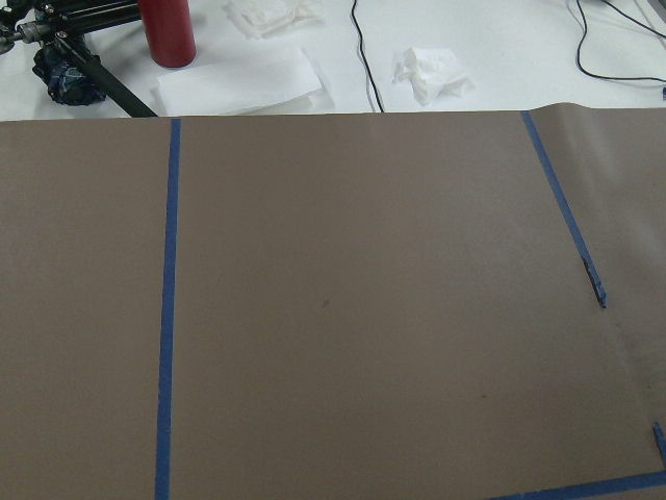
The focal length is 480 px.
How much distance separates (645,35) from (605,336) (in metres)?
0.679

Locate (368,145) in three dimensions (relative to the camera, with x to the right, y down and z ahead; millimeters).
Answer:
(38, -116, 524)

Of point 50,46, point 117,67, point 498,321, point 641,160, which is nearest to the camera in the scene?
point 498,321

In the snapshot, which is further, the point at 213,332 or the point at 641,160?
the point at 641,160

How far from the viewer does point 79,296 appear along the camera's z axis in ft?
1.355

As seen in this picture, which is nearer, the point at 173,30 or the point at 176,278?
the point at 176,278

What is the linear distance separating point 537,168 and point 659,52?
512 millimetres

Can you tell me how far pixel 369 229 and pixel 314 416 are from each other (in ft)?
0.603

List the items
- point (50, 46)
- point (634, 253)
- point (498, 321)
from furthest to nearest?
point (50, 46)
point (634, 253)
point (498, 321)

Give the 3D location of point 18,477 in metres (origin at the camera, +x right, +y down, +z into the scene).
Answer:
(-0.226, 0.161, 0.345)

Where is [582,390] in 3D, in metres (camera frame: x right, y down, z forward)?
(0.215, 0.119, 0.419)

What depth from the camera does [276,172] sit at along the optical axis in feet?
1.626

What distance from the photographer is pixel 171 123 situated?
0.510m

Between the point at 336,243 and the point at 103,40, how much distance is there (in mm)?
503

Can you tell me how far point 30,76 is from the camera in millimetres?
654

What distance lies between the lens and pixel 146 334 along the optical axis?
1.323 ft

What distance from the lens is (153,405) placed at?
37.7cm

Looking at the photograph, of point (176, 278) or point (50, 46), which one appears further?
point (50, 46)

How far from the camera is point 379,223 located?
1.571 ft

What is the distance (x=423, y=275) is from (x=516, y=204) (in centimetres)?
13.9

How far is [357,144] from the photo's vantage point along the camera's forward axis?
0.523 metres

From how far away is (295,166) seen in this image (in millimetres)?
502

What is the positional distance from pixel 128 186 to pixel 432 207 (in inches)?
11.86
